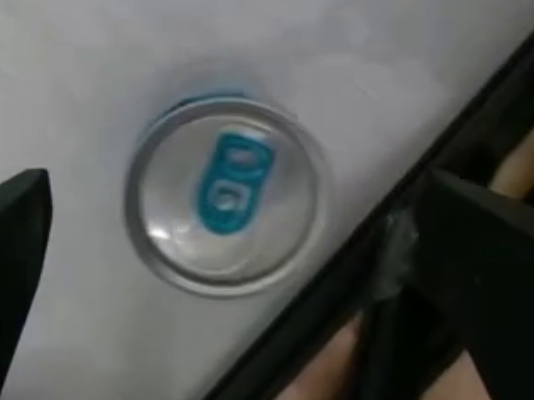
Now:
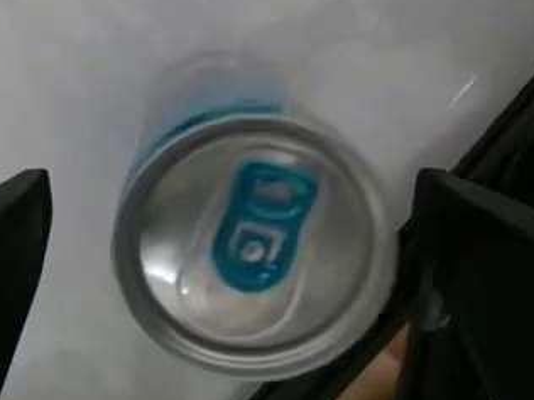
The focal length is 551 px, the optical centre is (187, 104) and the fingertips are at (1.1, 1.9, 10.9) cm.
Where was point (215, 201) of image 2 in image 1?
[198, 165]
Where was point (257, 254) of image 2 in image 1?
[229, 204]
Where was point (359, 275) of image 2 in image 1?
[308, 219]
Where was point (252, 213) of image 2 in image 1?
[226, 173]
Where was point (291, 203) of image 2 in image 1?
[256, 166]
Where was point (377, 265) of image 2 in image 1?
[323, 212]
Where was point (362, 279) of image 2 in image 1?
[311, 221]
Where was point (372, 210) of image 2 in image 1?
[317, 171]
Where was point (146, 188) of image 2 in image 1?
[147, 154]
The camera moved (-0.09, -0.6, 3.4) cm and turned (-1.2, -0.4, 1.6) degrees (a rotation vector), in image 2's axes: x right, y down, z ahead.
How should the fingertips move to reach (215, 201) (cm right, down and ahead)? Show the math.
In image 1: (198, 165)
Lens distortion: small
With the camera's turn undone = (198, 165) rotated by (1.2, 0.4, -1.6) degrees = (203, 153)
Disparity in y = 153 - 201 = -48 px
Pixels from centre = 153 - 104 = 49 px
Depth = (focal length · move down - pixels from centre · move ahead) / disparity = (551 · (-0.6) - 49 · 3.4) / (-48) = (-330.6 - 166.6) / (-48) = -497.2 / (-48) = 10.4 cm
Right of the camera = (x - centre x) · depth / focal length = (215 - 187) · 10.4 / 551 = 0.5 cm
Down from the camera = (y - centre y) · depth / focal length = (201 - 104) · 10.4 / 551 = 1.8 cm
Offset = (right, down, depth) - fingertips = (0.5, 1.8, 10.4) - (1.1, 1.9, 10.9) = (-0.6, -0.1, -0.5) cm
If I closed now, would that point be between the fingertips? yes
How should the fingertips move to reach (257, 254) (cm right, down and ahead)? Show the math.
In image 1: (229, 204)
Lens distortion: small
With the camera's turn undone = (229, 204) rotated by (1.2, 0.4, -1.6) degrees = (235, 191)
Disparity in y = 191 - 254 = -63 px
Pixels from centre = 191 - 104 = 87 px
Depth = (focal length · move down - pixels from centre · move ahead) / disparity = (551 · (-0.6) - 87 · 3.4) / (-63) = (-330.6 - 295.8) / (-63) = -626.4 / (-63) = 9.9 cm
Right of the camera = (x - centre x) · depth / focal length = (257 - 187) · 9.9 / 551 = 1.3 cm
Down from the camera = (y - centre y) · depth / focal length = (254 - 104) · 9.9 / 551 = 2.7 cm
Offset = (right, down, depth) - fingertips = (1.3, 2.7, 9.9) - (1.1, 1.9, 10.9) = (0.2, 0.8, -1.0) cm
If I closed now, would that point be between the fingertips? yes
